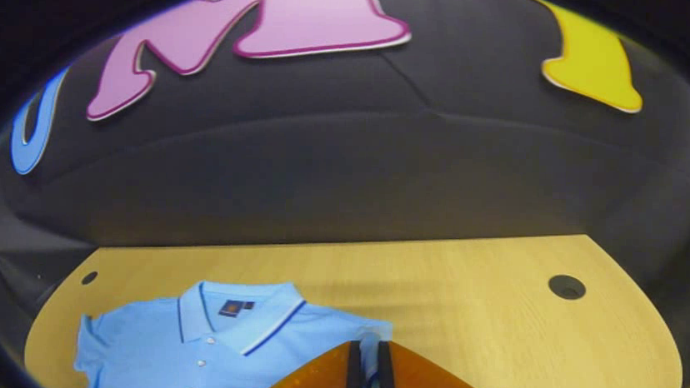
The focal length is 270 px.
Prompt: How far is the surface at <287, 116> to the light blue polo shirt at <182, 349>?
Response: 32.5 cm

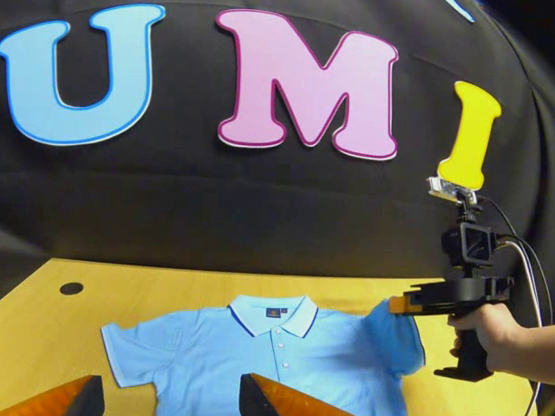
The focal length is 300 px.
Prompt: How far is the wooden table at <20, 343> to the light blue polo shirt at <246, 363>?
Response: 37.7 cm

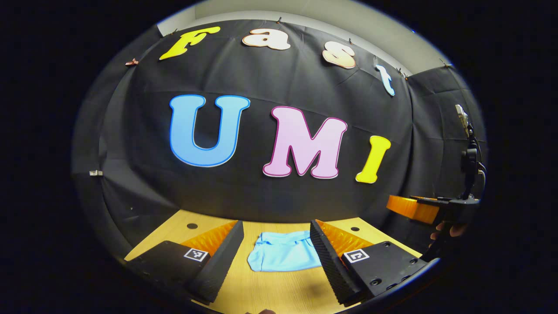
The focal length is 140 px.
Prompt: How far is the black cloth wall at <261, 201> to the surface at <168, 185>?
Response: 46.7 cm

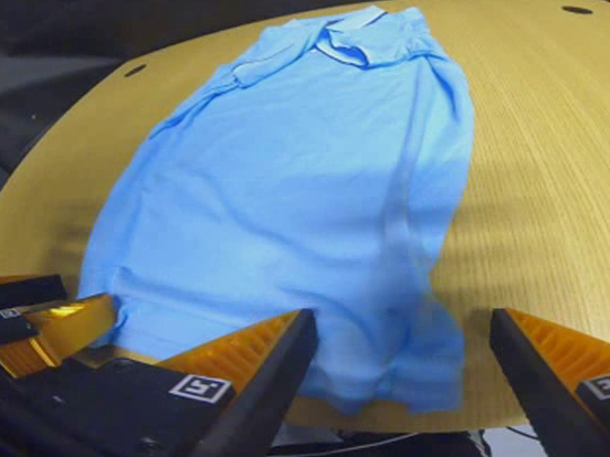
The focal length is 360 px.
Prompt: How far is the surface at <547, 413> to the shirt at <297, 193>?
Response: 19.9 cm

